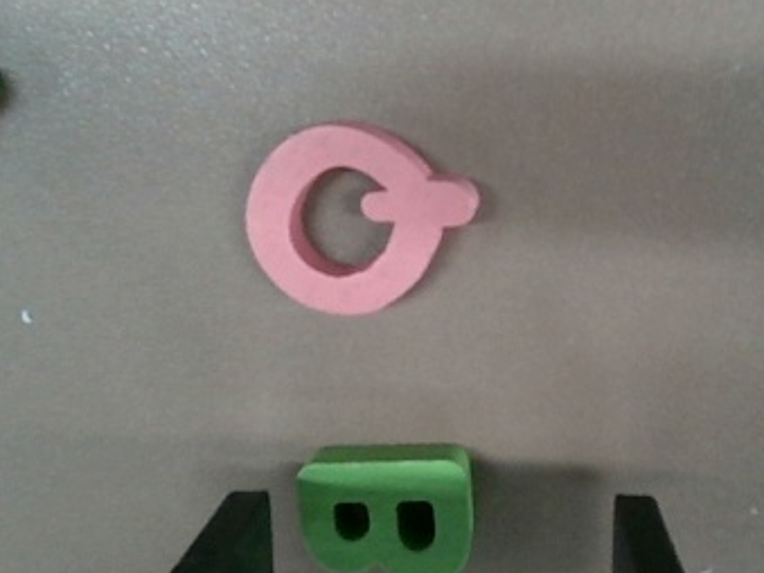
1. Does a 57 mm opening suffice to grasp the pink Q-shaped letter at (x=420, y=201) across its width?
yes
2. Compute the depth of the pink Q-shaped letter at (x=420, y=201) in camera coordinates. [mm] Roughly is fine.
146 mm
